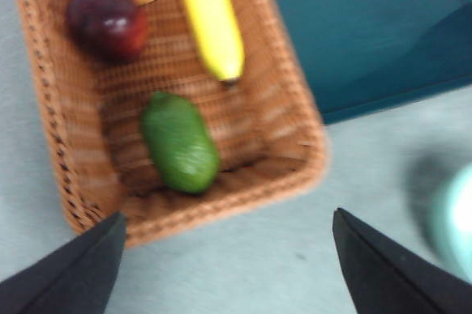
If the banana slid into the maroon fruit at x=107, y=21, which way would the maroon fruit at x=107, y=21 get knocked from the camera's view, left or right?
[1] right [2] left
-> [2] left
After a horizontal flip of the picture, would the banana sit further to the left or right than the maroon fruit at x=107, y=21?
[1] left [2] right
-> [1] left
Where would you grab the wicker basket at x=54, y=139, its right or left side, to pull it out toward the nearest side edge of the image?
[1] right [2] left
-> [2] left
